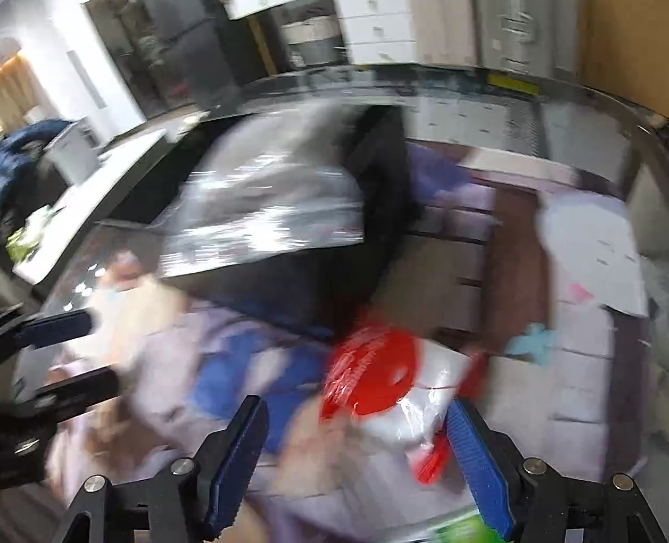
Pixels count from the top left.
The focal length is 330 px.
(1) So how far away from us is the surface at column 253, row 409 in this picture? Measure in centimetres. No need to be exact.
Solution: 10 centimetres
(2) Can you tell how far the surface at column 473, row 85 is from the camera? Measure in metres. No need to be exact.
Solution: 1.27 metres
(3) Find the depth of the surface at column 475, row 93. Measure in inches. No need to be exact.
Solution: 50 inches
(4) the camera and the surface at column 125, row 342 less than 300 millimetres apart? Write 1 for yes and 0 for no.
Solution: 1
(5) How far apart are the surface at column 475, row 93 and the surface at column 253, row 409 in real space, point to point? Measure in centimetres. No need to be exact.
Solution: 160 centimetres
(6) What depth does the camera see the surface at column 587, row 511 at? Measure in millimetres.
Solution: 44 millimetres
